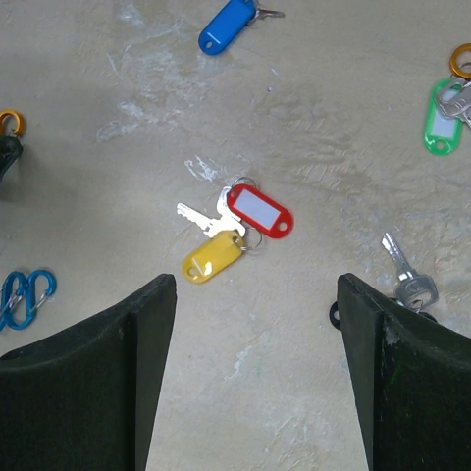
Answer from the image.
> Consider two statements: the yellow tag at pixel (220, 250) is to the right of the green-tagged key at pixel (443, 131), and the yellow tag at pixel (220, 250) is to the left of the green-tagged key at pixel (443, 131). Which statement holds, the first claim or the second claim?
the second claim
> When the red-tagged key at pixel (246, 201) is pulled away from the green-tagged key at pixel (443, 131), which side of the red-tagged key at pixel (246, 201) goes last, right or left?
right
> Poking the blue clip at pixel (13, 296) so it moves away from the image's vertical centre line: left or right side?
right
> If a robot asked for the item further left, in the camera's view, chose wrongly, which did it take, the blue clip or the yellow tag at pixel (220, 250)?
the yellow tag
